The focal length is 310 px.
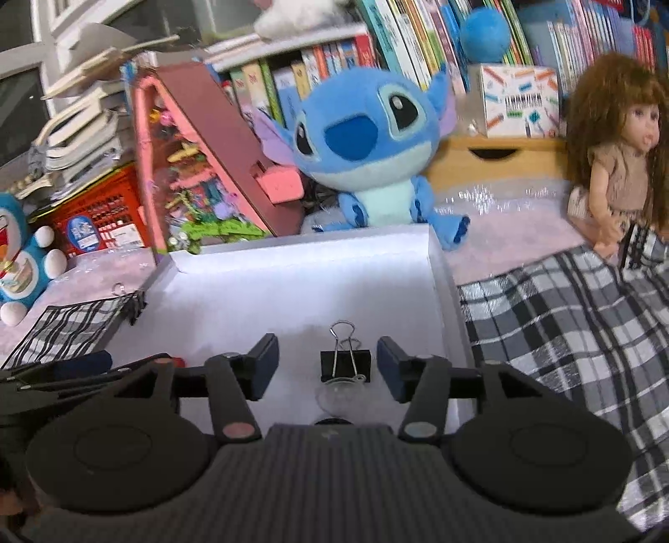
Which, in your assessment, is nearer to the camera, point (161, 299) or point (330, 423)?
point (330, 423)

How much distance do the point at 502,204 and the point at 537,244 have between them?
0.269 ft

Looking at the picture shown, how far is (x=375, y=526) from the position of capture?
0.033 metres

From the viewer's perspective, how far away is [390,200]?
291 mm

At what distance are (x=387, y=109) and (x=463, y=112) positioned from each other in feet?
0.604

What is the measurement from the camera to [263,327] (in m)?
0.251

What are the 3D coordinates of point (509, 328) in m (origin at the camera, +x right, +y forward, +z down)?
(0.131, 0.199, 0.046)

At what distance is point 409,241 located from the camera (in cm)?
29.0

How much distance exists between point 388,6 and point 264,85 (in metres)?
0.203

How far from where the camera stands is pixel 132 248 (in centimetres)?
43.7

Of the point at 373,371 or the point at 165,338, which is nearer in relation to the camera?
the point at 373,371

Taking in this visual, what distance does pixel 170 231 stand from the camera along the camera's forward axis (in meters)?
0.344

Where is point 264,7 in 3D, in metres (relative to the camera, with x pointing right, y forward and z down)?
(-0.109, 0.367, -0.421)

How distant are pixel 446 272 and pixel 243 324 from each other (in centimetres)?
17.2

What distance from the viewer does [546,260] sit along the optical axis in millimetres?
229

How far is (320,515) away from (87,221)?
600 millimetres

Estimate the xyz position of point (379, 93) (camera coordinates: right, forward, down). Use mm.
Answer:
(41, 233, -147)

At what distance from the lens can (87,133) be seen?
325mm

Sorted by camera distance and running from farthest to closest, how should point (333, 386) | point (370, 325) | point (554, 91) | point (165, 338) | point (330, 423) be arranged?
point (554, 91)
point (165, 338)
point (370, 325)
point (333, 386)
point (330, 423)

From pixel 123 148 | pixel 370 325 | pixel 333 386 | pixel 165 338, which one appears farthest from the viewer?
pixel 123 148

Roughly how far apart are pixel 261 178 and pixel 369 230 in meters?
0.128

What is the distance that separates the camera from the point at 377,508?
0.037 m

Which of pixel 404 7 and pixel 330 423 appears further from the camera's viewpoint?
pixel 404 7
